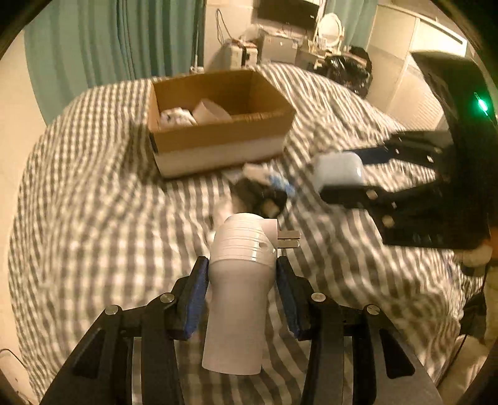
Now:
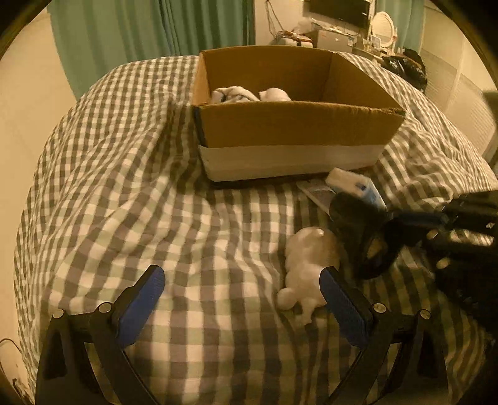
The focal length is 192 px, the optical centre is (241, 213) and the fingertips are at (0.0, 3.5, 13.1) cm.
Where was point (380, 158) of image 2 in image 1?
[287, 147]
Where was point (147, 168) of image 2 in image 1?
[120, 171]
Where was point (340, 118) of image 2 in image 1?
[247, 124]
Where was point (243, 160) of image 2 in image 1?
[180, 160]
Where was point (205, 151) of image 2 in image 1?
[157, 158]
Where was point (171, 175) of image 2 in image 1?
[136, 174]
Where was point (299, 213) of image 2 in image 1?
[222, 190]
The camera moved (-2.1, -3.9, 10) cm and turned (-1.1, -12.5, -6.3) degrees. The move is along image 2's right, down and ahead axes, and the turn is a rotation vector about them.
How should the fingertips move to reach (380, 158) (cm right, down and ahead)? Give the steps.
In image 1: (287, 147)
Lens distortion: too large to triangulate
Depth by eye: about 20.6 cm
Right of the camera: about 19.2 cm
Down from the camera: about -7.5 cm
Offset = (right, down, depth) - fingertips = (19.2, -7.5, 20.6) - (0.0, 3.5, 13.1) = (19.2, -11.0, 7.5) cm
Between the fingers? no
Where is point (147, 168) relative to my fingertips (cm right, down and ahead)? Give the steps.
In image 1: (120, 171)
Lens distortion: too large to triangulate
Depth by eye: about 18.8 cm
Right of the camera: about -10.4 cm
Down from the camera: about -4.9 cm
Offset = (right, down, depth) - fingertips = (-10.4, -4.9, 18.8) - (0.0, 3.5, 13.1) = (-10.4, -8.4, 5.7) cm
Between the fingers? no
